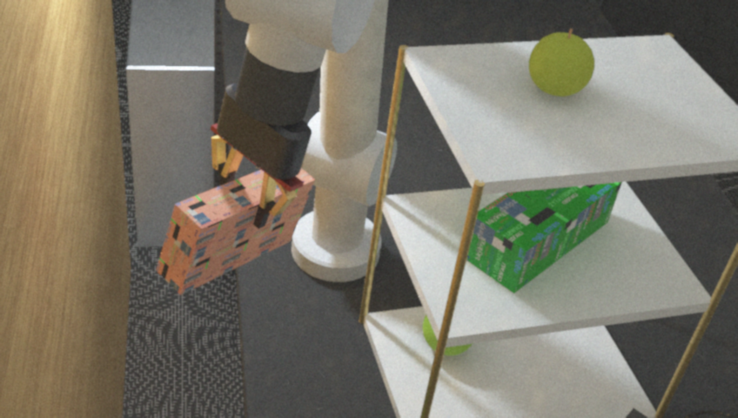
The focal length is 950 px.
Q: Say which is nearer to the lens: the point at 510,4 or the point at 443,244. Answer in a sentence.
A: Looking at the point at 510,4 and the point at 443,244, what sits nearer the lens is the point at 443,244.
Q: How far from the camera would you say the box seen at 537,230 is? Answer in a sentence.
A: Relative to the camera, the box seen at 537,230 sits at a depth of 103.6 cm.
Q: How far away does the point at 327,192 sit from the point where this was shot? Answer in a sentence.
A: The point at 327,192 is at a depth of 128.6 cm.
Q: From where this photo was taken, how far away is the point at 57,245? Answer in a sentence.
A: The point at 57,245 sits 113.1 cm from the camera.
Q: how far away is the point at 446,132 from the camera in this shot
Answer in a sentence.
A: The point at 446,132 is at a depth of 92.4 cm.
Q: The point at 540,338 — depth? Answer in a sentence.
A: The z-distance from the camera to the point at 540,338 is 129.0 cm.
